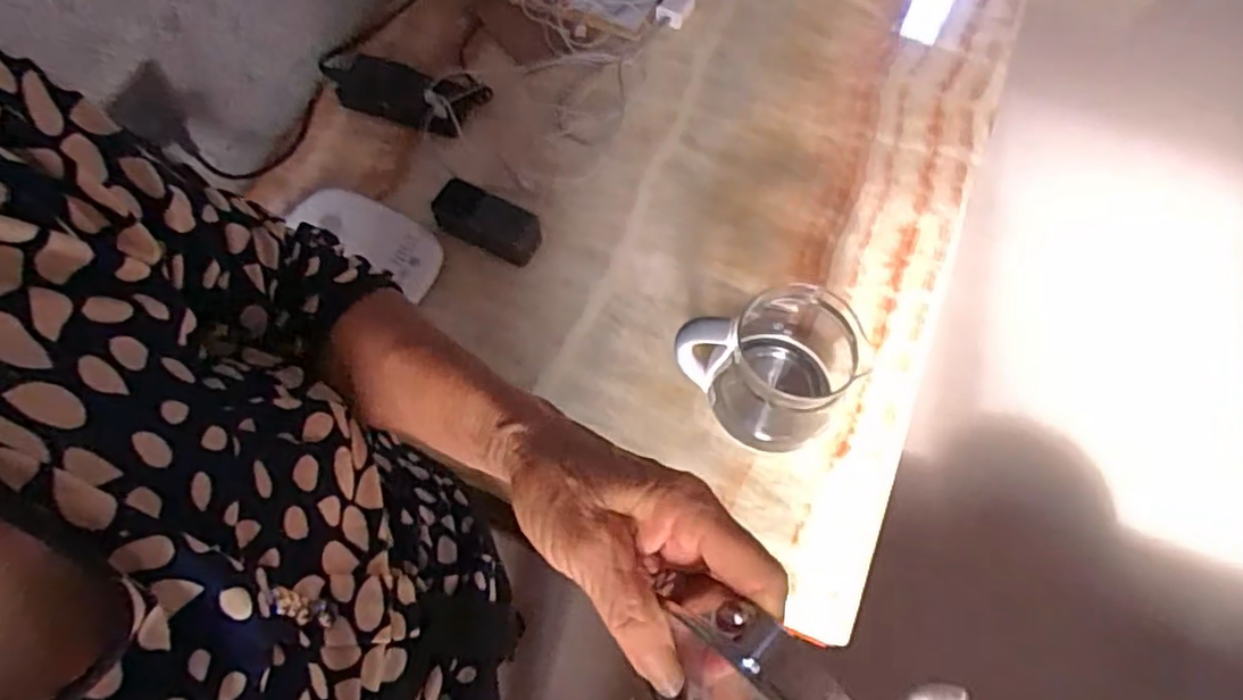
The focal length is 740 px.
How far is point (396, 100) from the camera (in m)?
0.993
